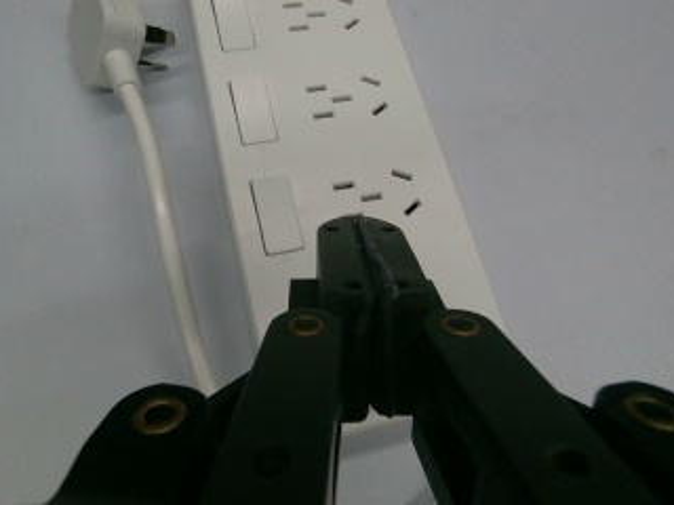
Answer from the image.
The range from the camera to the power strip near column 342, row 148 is 17.4 centimetres.
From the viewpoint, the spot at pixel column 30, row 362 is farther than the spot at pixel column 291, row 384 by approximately 9.5 centimetres.
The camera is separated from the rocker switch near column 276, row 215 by 16.1 centimetres.
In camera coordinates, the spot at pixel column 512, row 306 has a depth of 18.9 centimetres.
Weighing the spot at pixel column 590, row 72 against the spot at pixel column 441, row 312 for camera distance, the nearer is the spot at pixel column 441, row 312.
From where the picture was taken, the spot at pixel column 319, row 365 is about 6.5 centimetres away.
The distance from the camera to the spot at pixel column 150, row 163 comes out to 15.5 centimetres.
